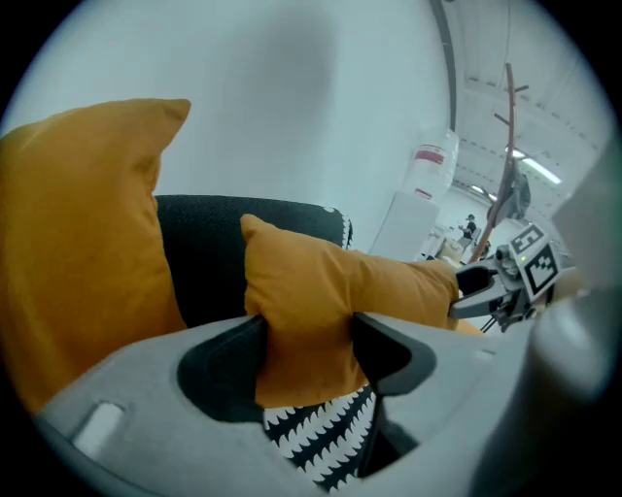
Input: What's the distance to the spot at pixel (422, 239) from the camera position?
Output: 29 inches
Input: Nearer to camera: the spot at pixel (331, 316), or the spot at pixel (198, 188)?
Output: the spot at pixel (331, 316)
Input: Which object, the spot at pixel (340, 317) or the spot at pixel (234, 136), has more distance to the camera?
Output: the spot at pixel (234, 136)
